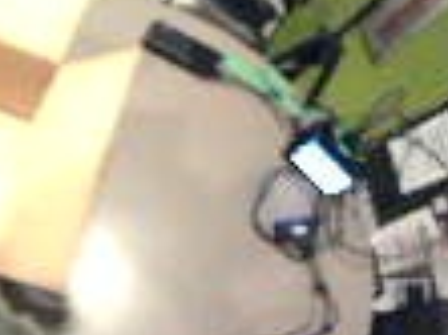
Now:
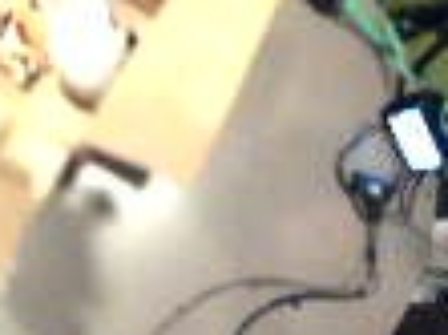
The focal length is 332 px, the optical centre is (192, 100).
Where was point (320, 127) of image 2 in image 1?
[229, 187]
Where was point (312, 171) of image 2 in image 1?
[240, 233]
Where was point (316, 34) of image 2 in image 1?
[206, 99]
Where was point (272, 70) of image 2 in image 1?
[167, 148]
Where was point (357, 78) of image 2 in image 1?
[253, 130]
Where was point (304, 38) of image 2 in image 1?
[195, 107]
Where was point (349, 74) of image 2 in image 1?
[244, 129]
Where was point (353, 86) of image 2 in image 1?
[251, 139]
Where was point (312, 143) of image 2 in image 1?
[230, 207]
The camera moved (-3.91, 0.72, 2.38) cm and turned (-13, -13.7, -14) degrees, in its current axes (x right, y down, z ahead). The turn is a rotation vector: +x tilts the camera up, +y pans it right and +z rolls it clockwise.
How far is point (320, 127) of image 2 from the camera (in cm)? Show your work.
Same point in image 1: (229, 187)
Lens distortion: too large to triangulate
Depth ≈ 49.0 cm
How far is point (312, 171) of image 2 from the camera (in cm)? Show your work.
Same point in image 1: (240, 233)
Lens distortion: too large to triangulate
Depth ≈ 45.9 cm
